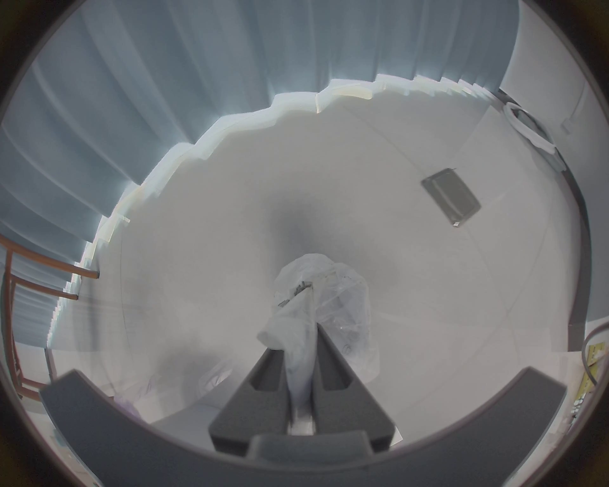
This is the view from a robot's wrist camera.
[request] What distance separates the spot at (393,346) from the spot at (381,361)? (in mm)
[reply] 28 millimeters
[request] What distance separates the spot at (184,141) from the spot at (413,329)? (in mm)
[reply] 700 millimeters
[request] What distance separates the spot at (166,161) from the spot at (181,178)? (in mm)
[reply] 130 millimeters
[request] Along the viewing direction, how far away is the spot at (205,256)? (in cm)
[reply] 28.3 centimeters
